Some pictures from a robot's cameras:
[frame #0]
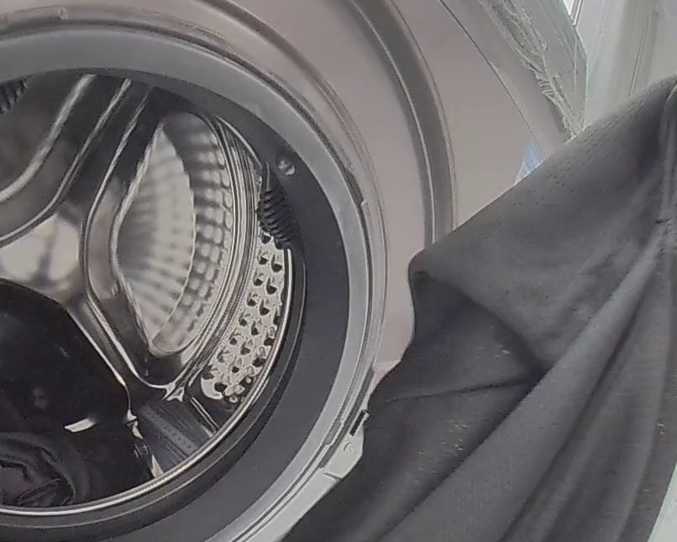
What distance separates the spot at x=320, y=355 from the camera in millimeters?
286 millimeters
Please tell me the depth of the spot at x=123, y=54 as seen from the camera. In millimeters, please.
141 millimeters
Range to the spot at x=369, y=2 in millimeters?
207 millimeters
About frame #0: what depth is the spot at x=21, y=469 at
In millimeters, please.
296 millimeters
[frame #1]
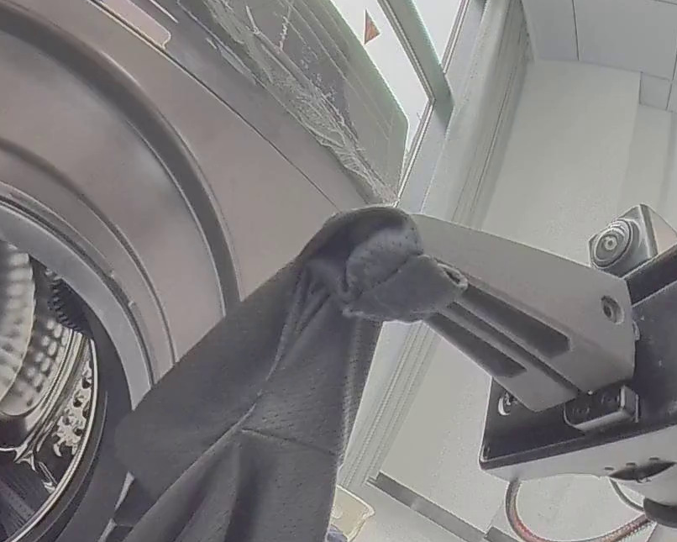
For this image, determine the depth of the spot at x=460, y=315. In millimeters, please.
108 millimeters
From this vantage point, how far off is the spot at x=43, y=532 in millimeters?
241 millimeters
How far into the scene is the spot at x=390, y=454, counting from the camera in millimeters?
2433 millimeters
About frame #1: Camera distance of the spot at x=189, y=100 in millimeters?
211 millimeters
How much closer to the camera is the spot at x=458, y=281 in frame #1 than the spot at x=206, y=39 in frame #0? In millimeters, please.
65 millimeters
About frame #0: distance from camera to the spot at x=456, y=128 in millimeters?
270 millimeters
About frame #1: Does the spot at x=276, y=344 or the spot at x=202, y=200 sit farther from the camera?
The spot at x=202, y=200
